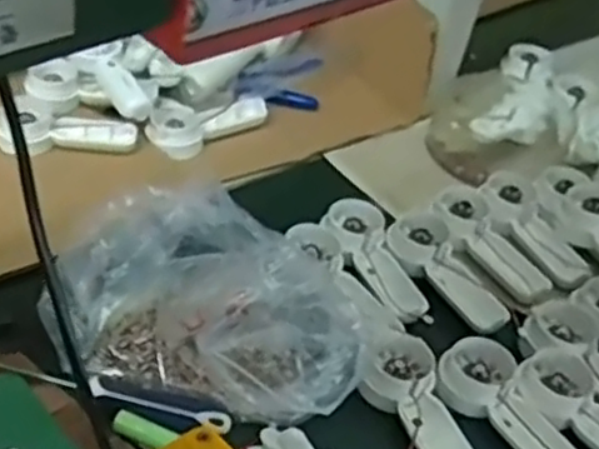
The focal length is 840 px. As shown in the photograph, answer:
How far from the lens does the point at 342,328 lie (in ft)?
1.791

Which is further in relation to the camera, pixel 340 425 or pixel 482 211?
pixel 482 211

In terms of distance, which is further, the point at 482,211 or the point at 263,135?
the point at 263,135

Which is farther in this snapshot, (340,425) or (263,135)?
(263,135)

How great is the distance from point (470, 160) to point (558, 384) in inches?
9.68

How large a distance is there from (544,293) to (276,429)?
0.239 meters

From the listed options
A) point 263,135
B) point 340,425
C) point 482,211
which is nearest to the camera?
point 340,425

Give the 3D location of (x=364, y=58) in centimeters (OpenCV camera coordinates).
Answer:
(5.6, -15.1, 81.5)

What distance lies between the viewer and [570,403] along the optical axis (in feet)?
1.812

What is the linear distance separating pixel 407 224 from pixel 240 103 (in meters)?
0.203

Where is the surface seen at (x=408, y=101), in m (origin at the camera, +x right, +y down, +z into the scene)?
(0.094, -0.108, 0.799)

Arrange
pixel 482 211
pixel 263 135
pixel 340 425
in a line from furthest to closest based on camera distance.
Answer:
pixel 263 135
pixel 482 211
pixel 340 425

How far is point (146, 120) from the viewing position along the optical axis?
0.698 metres

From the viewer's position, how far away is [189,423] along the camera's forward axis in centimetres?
49.4

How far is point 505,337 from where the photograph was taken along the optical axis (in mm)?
602

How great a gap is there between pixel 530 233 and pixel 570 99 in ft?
0.640

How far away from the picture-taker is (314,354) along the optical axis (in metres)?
0.545

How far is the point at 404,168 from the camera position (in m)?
0.749

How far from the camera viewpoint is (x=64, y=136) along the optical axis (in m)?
0.677

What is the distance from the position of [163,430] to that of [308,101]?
15.74 inches

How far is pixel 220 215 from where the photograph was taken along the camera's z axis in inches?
23.63

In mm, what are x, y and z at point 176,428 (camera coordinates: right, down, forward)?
(-73, 123, 492)

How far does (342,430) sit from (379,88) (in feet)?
1.300
